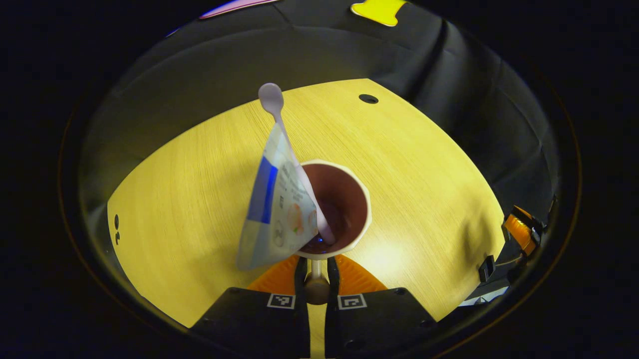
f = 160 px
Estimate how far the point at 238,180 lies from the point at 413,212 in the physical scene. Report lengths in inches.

about 11.3 in

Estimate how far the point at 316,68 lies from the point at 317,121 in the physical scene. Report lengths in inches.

about 7.2 in

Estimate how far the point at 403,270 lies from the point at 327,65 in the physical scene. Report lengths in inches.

about 20.3 in

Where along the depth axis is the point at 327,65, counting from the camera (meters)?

about 0.302 m

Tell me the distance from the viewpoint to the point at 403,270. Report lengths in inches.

about 7.0 in

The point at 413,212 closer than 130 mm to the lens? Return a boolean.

false

